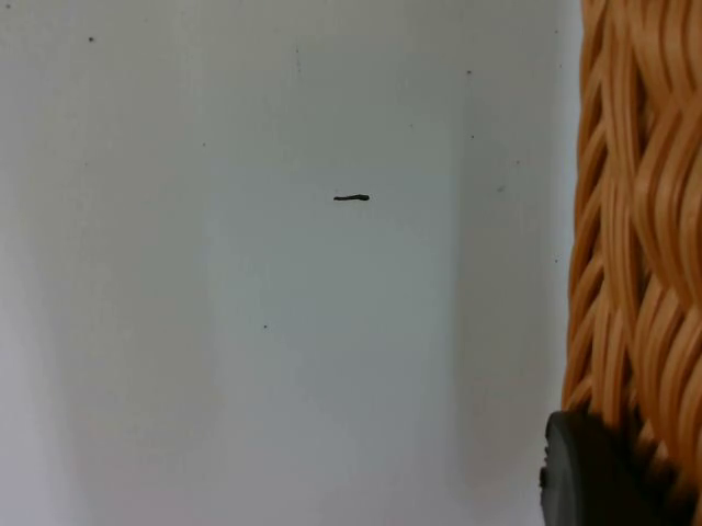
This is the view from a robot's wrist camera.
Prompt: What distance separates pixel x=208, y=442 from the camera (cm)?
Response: 24.5

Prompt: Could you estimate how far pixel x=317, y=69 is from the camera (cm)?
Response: 22.8

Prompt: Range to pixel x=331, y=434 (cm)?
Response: 26.9

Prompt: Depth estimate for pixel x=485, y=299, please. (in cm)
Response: 28.6

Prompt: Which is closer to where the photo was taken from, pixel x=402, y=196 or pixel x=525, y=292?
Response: pixel x=402, y=196

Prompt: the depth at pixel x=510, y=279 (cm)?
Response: 29.0

